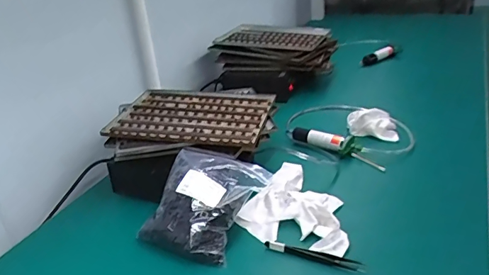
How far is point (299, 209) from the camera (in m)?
0.600
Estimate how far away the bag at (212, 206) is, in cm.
59.3
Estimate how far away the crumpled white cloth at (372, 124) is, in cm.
80.5
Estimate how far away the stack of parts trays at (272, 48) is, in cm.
109.1
